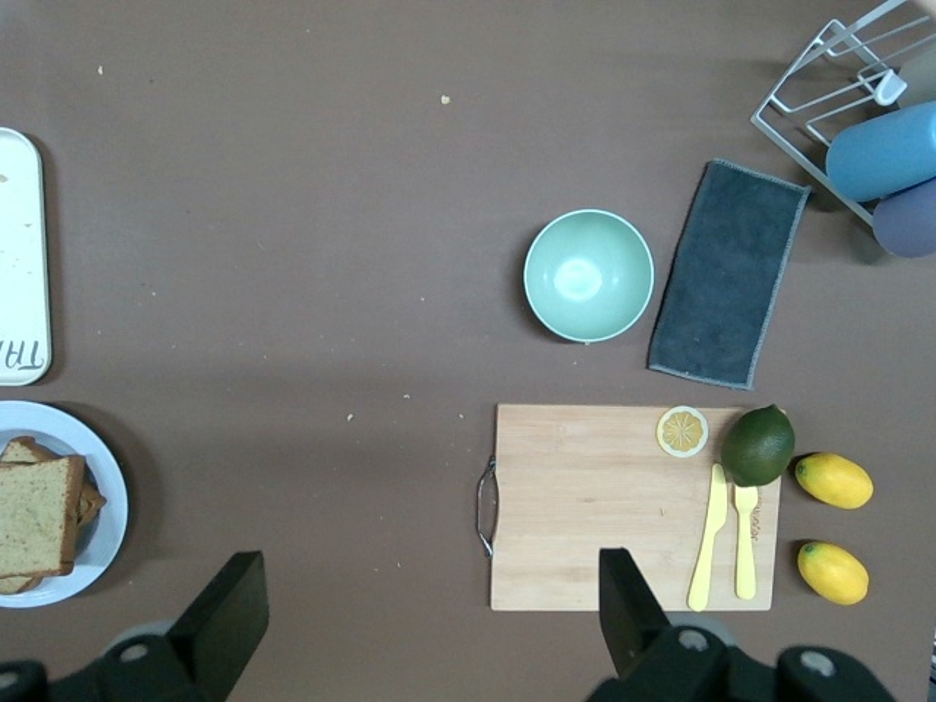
Input: If this photo were rotated 180 degrees, which side would the lemon slice located at column 680, row 427 be on, right or left? Answer in JSON.
Output: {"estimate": "left"}
Input: Which way should the gripper drift, right or left, to steer clear of the plate located at column 56, row 430? Answer in JSON.
Output: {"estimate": "right"}
Input: Suppose another picture is butted against this photo's left edge. Is the plate located at column 56, row 430 nearer that shared border than the opposite edge? Answer in JSON.
Output: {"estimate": "yes"}
